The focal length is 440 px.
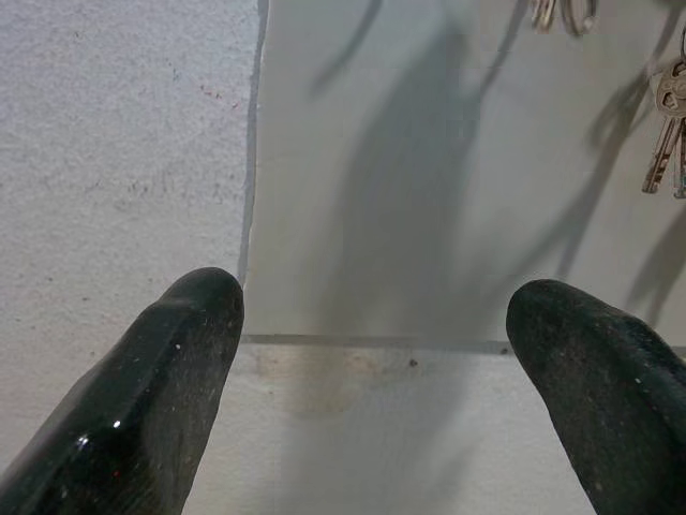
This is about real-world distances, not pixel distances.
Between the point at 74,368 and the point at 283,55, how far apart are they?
16.8 centimetres

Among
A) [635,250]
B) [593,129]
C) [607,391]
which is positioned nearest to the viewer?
[607,391]

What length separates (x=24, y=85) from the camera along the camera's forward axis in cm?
15.2

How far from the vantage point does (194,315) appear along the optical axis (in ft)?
0.243

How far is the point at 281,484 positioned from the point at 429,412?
0.095m

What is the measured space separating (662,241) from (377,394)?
160 millimetres

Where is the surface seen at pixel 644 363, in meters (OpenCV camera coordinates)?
(0.045, 0.016, 0.066)

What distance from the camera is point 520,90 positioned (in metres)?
0.172

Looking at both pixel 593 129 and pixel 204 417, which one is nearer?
pixel 204 417

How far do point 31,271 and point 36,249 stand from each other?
1.1cm

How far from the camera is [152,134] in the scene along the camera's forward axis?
16.4 centimetres

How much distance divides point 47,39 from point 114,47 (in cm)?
2.1

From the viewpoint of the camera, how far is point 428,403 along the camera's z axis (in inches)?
9.40

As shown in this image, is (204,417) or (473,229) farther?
(473,229)

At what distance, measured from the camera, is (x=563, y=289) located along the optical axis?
0.298 feet

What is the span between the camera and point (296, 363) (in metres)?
0.215

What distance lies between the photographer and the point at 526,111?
0.176 m

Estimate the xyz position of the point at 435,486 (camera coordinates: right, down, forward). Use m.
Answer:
(0.056, 0.144, 0.269)

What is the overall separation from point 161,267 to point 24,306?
6.1 cm

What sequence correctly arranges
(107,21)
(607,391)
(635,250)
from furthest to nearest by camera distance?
(635,250) → (107,21) → (607,391)

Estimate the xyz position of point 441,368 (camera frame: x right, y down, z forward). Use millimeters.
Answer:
(50, 60, 229)

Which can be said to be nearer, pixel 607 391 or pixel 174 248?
pixel 607 391

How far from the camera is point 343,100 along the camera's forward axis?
16.6 centimetres
